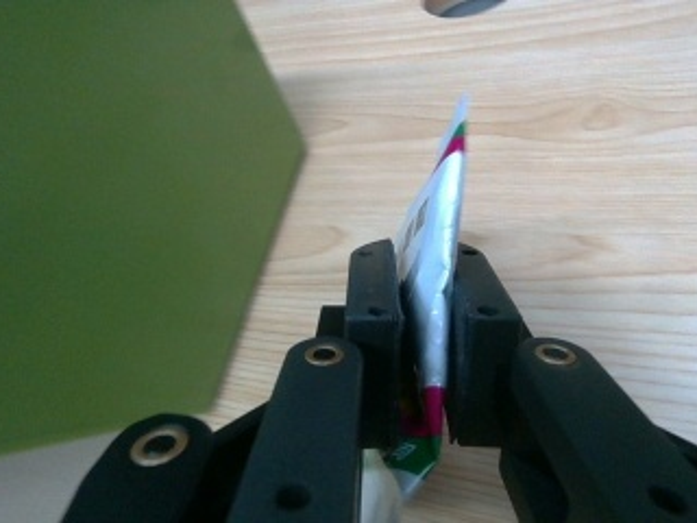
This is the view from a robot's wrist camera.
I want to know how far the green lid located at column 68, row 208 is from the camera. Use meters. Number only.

0.103

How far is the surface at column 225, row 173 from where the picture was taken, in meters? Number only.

0.155

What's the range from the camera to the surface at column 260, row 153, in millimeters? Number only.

174

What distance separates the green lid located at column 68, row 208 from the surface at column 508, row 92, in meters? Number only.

0.168

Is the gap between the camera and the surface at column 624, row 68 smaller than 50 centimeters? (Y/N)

Y

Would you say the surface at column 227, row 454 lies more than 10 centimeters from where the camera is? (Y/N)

N

